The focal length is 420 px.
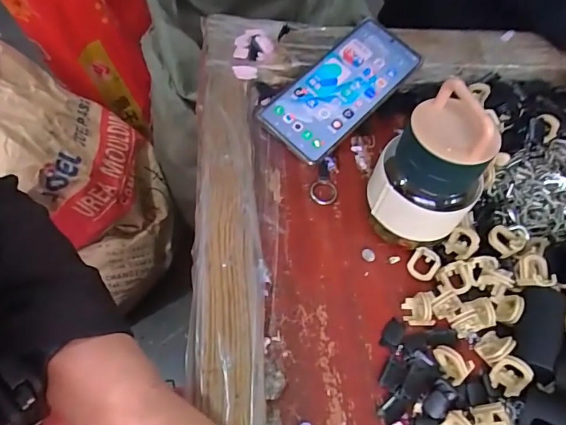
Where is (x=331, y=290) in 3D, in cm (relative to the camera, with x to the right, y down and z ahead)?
(3.7, 6.1, 32.9)

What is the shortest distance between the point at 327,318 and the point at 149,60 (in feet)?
1.865

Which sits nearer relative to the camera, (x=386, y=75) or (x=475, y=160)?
(x=475, y=160)

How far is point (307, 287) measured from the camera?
0.326 metres

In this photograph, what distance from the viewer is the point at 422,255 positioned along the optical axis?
1.120 ft

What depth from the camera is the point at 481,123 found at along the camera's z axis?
0.255 meters

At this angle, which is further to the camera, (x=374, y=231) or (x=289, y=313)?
(x=374, y=231)

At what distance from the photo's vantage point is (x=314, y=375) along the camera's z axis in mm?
293

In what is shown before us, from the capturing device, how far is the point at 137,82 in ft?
2.938

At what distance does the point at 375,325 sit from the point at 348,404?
0.060 metres

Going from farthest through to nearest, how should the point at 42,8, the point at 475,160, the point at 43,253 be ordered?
the point at 42,8, the point at 475,160, the point at 43,253

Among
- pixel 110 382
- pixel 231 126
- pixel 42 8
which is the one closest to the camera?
pixel 110 382

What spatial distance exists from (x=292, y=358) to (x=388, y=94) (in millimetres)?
259

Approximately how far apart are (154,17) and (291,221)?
489mm

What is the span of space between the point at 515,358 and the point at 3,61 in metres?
0.776

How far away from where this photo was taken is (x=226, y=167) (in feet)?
1.186

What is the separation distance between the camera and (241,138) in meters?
0.379

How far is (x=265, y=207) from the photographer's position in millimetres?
365

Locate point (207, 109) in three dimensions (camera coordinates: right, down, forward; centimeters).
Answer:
(-6.9, -9.5, 39.0)

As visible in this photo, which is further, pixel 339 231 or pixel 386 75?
pixel 386 75

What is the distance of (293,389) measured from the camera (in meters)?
0.286

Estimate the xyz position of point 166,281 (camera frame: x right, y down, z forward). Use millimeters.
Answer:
(-258, 152, 939)

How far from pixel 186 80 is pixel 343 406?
541 millimetres
